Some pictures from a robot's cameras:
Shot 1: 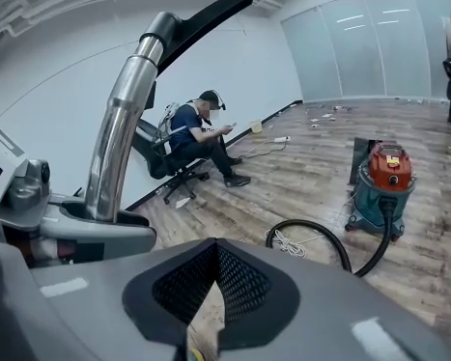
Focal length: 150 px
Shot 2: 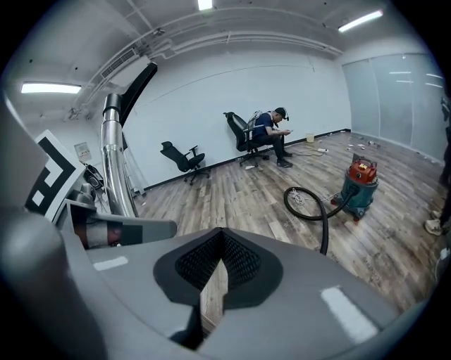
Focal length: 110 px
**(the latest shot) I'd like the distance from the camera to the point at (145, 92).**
6.0 ft

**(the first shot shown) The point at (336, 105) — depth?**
8.2 ft

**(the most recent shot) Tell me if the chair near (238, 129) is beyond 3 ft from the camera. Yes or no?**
yes

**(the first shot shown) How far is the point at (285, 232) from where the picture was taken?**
2.9 ft

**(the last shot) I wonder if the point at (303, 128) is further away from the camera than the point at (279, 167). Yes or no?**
yes

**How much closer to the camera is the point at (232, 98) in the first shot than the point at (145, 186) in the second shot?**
1.2 ft

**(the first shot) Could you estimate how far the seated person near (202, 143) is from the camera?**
4.4 ft

